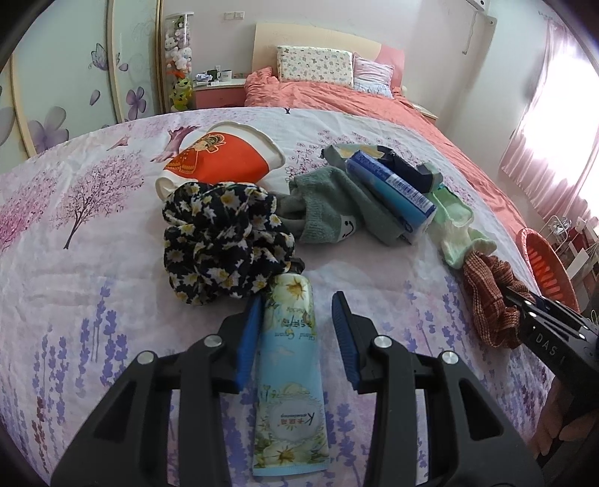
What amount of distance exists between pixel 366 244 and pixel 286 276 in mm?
78

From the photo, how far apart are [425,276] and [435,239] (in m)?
0.048

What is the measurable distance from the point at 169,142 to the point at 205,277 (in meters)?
0.219

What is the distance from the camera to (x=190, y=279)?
103 mm

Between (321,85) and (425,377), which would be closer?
(425,377)

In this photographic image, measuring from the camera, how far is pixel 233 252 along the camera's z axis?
9.7 centimetres

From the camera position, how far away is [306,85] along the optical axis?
4.571 feet

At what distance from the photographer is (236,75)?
1.524m

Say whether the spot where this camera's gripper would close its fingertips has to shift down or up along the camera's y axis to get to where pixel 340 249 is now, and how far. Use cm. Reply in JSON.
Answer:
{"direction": "up", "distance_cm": 3.2}

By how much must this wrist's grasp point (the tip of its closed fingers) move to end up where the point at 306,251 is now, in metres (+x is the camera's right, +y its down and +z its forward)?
(0.006, -0.030, 0.020)

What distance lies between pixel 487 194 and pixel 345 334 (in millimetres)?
1191

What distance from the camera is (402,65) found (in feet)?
5.186

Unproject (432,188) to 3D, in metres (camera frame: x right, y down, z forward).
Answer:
(0.110, -0.047, 0.163)

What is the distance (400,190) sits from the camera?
134mm

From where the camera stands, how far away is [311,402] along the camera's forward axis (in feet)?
0.266

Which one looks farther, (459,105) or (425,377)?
(459,105)

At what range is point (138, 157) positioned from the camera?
202 mm

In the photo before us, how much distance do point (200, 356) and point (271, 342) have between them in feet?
0.118

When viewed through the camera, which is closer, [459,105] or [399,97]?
[399,97]

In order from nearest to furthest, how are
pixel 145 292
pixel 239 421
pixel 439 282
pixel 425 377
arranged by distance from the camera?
pixel 425 377 < pixel 239 421 < pixel 145 292 < pixel 439 282

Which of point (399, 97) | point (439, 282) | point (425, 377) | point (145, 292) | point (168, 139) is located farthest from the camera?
point (399, 97)

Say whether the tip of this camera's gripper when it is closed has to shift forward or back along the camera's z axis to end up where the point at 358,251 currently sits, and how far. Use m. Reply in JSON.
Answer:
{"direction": "forward", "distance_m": 0.027}

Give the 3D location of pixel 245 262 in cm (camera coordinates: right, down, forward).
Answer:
(-2.3, 0.7, 9.9)

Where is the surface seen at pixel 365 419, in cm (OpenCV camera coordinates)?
(3.4, 8.9, 8.9)

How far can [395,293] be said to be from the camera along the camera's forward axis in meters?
0.140

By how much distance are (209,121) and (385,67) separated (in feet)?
7.069

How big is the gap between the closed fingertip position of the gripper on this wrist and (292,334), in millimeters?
36
